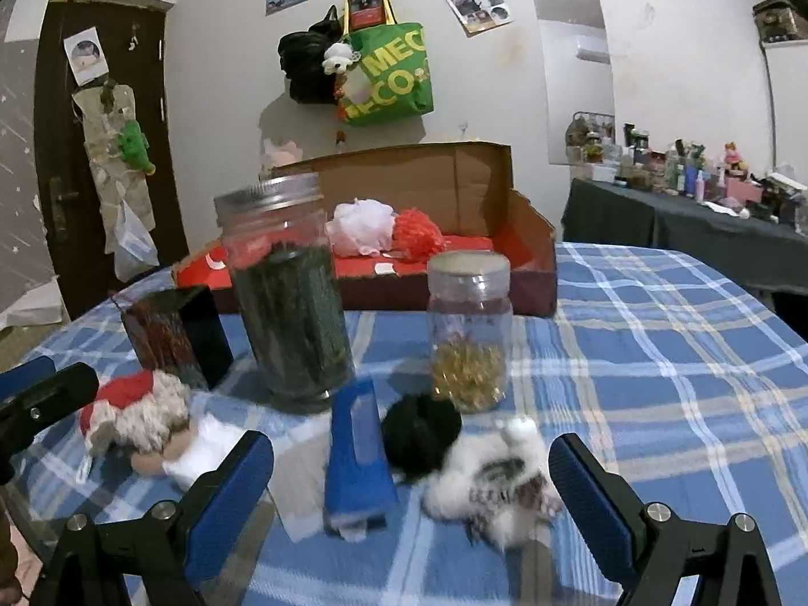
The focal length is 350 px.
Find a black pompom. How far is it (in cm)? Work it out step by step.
Pixel: (422, 427)
Opposite edges: (397, 467), (436, 400)
Apparent span = √((436 - 397)² + (467 - 400)²) = 78 px
Actual span ≈ 3.3 cm
Distance = focal length · actual span / apparent span = 350 · 3.3 / 78 = 14.8 cm
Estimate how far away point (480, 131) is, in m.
1.170
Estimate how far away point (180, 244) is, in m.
1.499
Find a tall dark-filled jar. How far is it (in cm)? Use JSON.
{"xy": [273, 223], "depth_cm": 14.5}
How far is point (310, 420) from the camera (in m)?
0.182
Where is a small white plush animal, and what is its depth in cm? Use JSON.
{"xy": [340, 55], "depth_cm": 89.0}
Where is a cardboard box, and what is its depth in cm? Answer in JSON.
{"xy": [461, 184], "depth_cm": 46.0}
